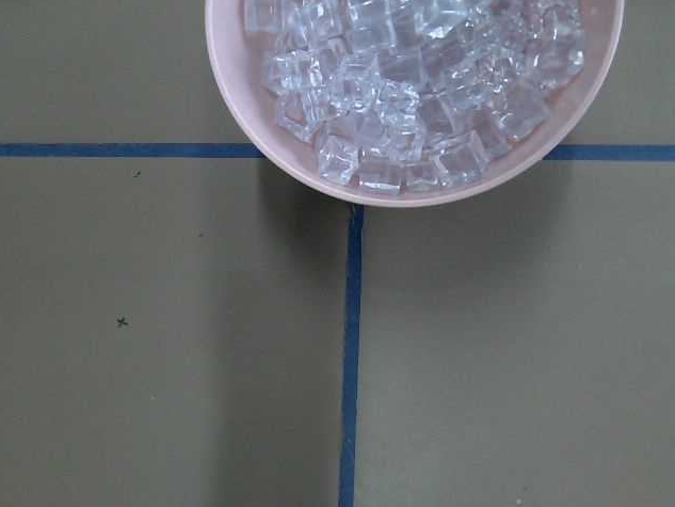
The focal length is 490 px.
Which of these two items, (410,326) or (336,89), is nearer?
(336,89)

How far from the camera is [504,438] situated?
0.325 metres

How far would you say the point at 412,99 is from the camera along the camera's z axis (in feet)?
0.900

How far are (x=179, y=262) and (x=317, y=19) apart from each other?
0.187m

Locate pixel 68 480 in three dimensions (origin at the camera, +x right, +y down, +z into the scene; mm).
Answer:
(-196, 166, 360)

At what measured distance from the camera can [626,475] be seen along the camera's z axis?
0.316 metres

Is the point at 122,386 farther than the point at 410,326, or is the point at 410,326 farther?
the point at 122,386

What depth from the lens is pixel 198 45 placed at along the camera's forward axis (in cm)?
35.6

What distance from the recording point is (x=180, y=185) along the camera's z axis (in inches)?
13.98

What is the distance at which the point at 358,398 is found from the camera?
0.337 m

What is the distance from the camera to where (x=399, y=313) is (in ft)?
1.099

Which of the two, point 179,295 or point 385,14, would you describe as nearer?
point 385,14

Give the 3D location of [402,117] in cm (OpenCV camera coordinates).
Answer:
(3.7, -7.6, 27.7)

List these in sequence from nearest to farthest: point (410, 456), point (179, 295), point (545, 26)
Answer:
point (545, 26), point (410, 456), point (179, 295)

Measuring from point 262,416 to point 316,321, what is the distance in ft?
0.251

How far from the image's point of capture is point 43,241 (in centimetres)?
36.7

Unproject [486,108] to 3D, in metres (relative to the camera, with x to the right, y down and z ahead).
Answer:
(0.083, -0.081, 0.275)

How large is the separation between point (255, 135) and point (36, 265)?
0.227 meters

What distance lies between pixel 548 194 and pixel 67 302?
13.71 inches

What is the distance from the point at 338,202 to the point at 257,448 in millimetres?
181

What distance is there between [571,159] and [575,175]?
0.011m

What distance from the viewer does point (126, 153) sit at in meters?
0.361

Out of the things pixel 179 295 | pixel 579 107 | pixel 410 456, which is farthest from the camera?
pixel 179 295
